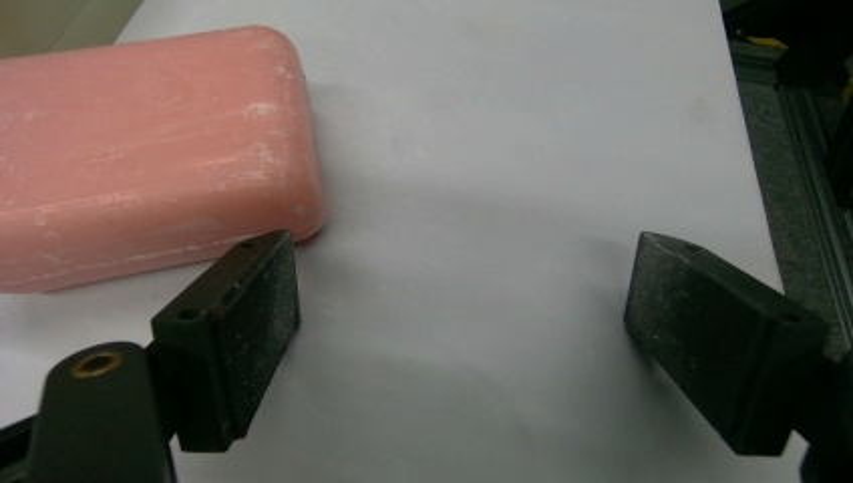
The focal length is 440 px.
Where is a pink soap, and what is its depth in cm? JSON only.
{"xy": [157, 157], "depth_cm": 8.7}
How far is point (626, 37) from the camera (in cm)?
14.8
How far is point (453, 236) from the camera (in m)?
0.11
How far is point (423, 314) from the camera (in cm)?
10.4
